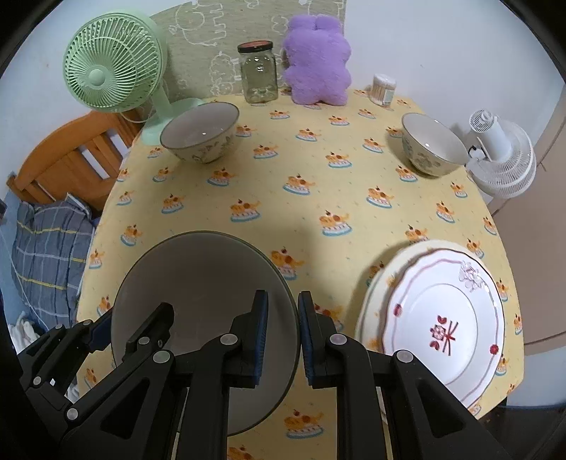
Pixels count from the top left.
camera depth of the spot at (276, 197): 11.1 inches
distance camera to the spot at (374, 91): 15.1 inches
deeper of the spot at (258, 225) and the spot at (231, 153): the spot at (231, 153)
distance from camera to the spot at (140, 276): 5.0 inches
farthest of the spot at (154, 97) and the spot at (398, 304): the spot at (154, 97)
